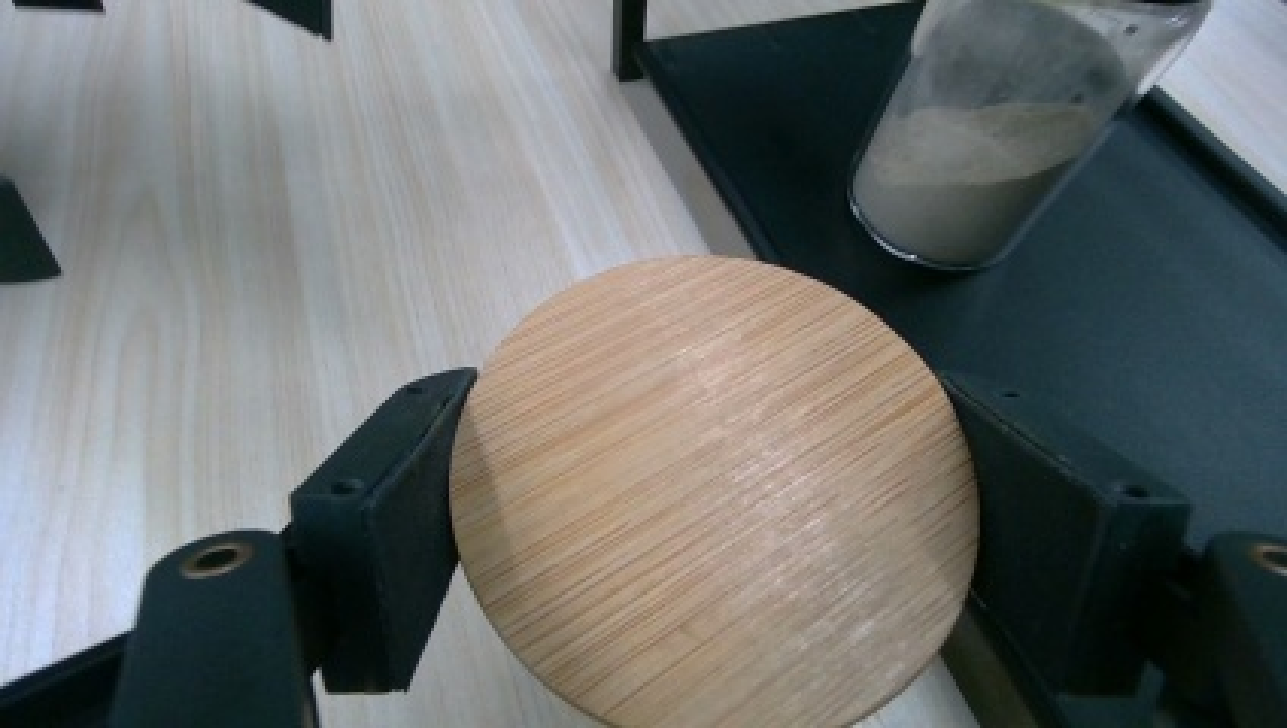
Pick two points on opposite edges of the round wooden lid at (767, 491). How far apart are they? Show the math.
Physical size ≈ 7.0 cm
Endpoints: (453, 491), (975, 491)
Apparent size = 975 - 453 = 522 px
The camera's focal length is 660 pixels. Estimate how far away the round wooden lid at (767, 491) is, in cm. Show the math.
Distance from the camera = focal length * physical size / apparent size = 660 * 7.0 / 522 = 8.9 cm
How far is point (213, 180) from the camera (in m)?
0.305
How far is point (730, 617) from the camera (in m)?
0.079
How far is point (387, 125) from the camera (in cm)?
33.3
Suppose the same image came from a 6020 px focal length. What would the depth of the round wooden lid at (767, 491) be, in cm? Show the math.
Distance from the camera = focal length * physical size / apparent size = 6020 * 7.0 / 522 = 80.7 cm
